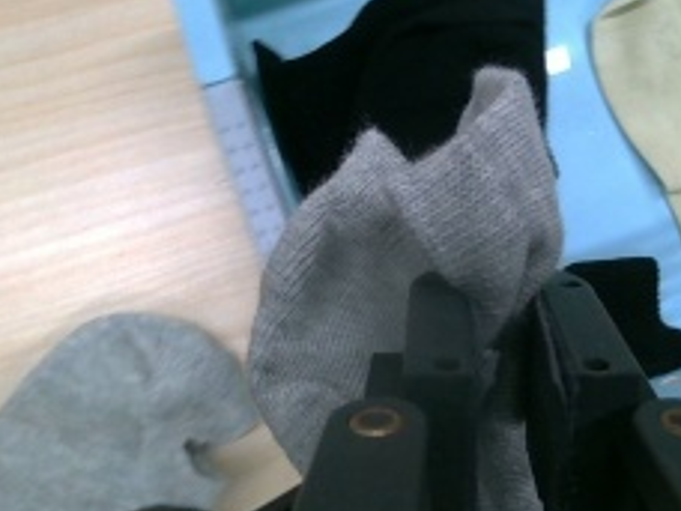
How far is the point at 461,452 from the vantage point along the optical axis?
0.074m

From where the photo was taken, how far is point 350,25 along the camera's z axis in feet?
0.813

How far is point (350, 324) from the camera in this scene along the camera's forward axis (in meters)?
0.104

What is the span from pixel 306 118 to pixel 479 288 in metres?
0.159

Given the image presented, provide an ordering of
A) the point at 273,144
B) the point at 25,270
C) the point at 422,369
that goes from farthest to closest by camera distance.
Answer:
the point at 25,270
the point at 273,144
the point at 422,369

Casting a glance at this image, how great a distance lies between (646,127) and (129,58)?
21.5cm

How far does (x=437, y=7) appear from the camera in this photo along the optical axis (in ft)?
0.836

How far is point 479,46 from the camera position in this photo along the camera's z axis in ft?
0.830

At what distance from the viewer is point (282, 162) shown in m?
0.243

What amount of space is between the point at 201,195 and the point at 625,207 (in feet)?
0.588

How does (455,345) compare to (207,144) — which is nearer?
(455,345)

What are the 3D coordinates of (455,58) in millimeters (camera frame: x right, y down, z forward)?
(45, -77, 253)

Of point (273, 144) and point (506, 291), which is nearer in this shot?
point (506, 291)

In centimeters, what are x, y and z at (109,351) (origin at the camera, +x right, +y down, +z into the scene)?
(-8.3, 3.5, 24.9)

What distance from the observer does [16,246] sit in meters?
0.257

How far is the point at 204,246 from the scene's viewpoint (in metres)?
0.262

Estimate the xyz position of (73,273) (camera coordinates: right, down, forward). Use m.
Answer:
(-0.098, 0.007, 0.258)

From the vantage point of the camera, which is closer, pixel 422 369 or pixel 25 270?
pixel 422 369

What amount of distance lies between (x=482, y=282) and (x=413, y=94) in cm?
17.9

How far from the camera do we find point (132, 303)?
0.260 meters

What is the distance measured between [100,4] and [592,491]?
25.5 centimetres

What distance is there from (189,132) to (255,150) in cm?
8.9

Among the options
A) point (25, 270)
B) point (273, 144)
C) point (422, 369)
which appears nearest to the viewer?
point (422, 369)
